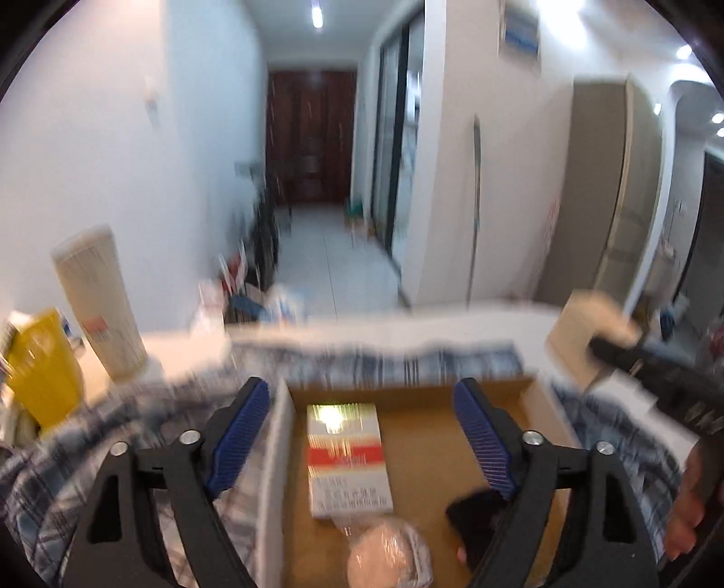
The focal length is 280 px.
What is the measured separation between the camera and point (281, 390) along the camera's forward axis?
8.23 inches

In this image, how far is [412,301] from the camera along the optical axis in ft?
5.448

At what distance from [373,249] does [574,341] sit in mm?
2579

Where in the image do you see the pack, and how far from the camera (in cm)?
(347, 452), 18.4 cm

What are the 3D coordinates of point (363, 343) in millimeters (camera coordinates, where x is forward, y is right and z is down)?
(343, 2, 46)

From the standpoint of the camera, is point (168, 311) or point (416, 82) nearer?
point (168, 311)

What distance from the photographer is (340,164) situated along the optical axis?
11.579ft

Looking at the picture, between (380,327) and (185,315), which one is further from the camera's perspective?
(185,315)

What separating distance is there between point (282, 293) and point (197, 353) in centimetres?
125.0

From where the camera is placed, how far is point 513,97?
101.4 cm

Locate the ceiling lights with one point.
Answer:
(316, 16)

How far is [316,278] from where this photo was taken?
6.896ft

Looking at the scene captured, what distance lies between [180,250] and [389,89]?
2.229 m

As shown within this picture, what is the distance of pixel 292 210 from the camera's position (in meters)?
3.761

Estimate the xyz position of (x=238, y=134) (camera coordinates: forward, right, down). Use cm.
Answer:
(194.9, -109.4, -151.6)

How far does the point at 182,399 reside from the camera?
194 mm

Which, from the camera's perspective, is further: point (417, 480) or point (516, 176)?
point (516, 176)

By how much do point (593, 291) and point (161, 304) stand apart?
2.224 m

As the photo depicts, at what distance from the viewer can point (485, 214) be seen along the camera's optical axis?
1.366m
